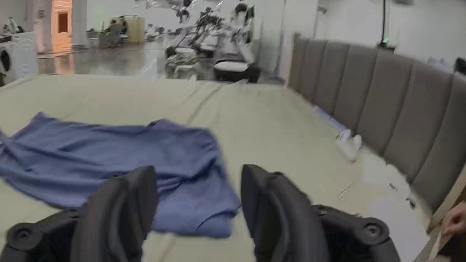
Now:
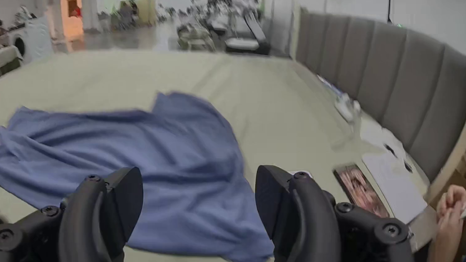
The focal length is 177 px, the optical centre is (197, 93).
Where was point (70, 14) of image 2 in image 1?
[60, 29]
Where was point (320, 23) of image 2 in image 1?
[317, 50]
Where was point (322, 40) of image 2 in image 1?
[318, 67]
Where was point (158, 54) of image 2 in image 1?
[142, 81]
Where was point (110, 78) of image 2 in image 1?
[88, 110]
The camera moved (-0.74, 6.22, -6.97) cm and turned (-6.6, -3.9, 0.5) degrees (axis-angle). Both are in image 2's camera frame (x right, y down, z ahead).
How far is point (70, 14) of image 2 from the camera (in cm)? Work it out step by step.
In image 1: (60, 29)
Lens distortion: too large to triangulate
Depth: about 592.1 cm
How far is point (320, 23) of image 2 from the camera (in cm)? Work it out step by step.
In image 1: (317, 50)
Lens distortion: too large to triangulate
Depth: about 77.5 cm
